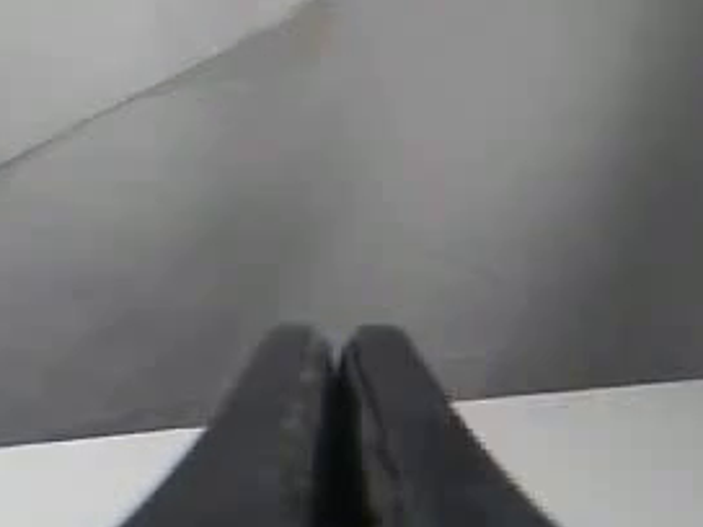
[request] How far does the spot at pixel column 673, row 140 lie from the point of view of this shot? Reply in plain English.
[reply] Around 929 mm.
[request] What depth does the camera see the spot at pixel column 699, row 306 at? Reply in plain English.
[reply] Close to 983 mm.
[request] what is distance of the spot at pixel column 19, row 65 to the camera
Reply in plain English.
[reply] I'd estimate 861 mm.
